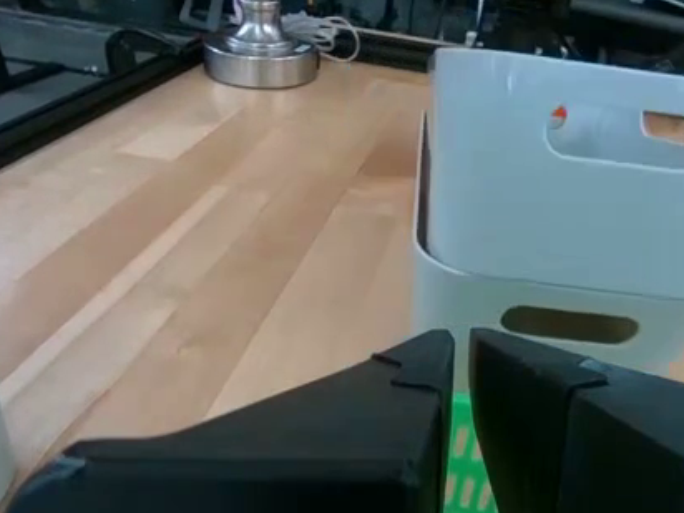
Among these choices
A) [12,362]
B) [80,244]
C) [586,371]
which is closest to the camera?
[586,371]

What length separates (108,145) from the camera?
474mm

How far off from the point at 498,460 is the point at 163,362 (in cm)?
22.4

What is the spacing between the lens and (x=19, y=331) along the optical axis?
0.288 m

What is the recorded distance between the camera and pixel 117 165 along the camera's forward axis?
0.444 metres

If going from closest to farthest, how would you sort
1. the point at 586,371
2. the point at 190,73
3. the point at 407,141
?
the point at 586,371 → the point at 407,141 → the point at 190,73

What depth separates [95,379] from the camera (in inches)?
10.38

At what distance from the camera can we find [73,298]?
12.26 inches

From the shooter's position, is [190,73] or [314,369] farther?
[190,73]

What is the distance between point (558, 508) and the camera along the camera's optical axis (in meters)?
0.057

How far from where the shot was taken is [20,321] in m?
0.295

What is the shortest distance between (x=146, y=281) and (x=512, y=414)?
0.935ft

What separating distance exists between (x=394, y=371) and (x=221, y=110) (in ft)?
1.708

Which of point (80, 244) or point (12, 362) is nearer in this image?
point (12, 362)

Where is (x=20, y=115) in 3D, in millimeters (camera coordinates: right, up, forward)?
(-258, 114, 470)

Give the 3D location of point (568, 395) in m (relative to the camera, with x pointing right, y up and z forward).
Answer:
(0.026, -0.016, 0.059)

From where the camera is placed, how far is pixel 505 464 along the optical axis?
0.077 meters

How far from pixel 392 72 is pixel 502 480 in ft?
2.211

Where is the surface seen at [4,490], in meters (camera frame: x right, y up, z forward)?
(-0.126, -0.088, 0.216)

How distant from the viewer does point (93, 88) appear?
0.539m

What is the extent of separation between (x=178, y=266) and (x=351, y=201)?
0.140m

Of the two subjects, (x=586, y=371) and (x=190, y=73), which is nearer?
(x=586, y=371)

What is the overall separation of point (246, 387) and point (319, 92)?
1.424 feet
